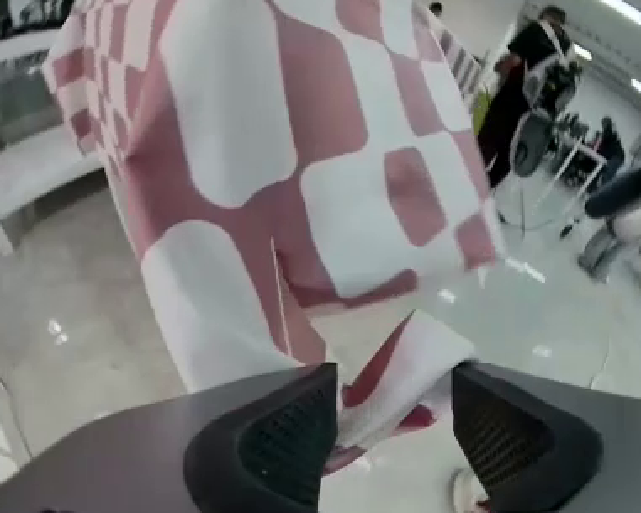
Prompt: i need the depth for the point at (x=581, y=132)
(Unit: centimetres) Return JSON.
Response: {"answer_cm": 257}

Prompt: Which sits closer to the camera, the point at (x=628, y=271) or the point at (x=537, y=101), in this frame? Return JSON.
Response: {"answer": "point at (x=537, y=101)"}

Prompt: depth of the point at (x=455, y=300)
(Unit: centimetres) Return JSON.
Response: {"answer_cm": 87}

